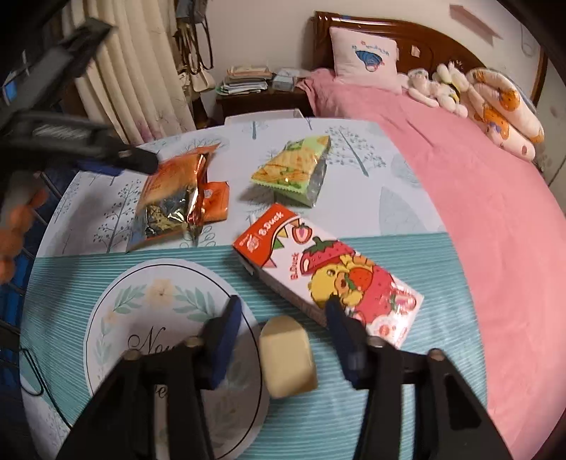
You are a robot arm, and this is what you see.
Please determine whether the surface at column 410, row 174 is closer to the camera than the surface at column 261, row 240. Reply YES or NO.
Answer: NO
How much more remote from the camera is the surface at column 302, row 204 than the surface at column 386, row 290? Answer in a sentence.
Answer: Depth difference is 3.6 inches.
Distance of the surface at column 254, row 81 from the lens? Tell me briefly.
Answer: Somewhere near 32.9 inches.
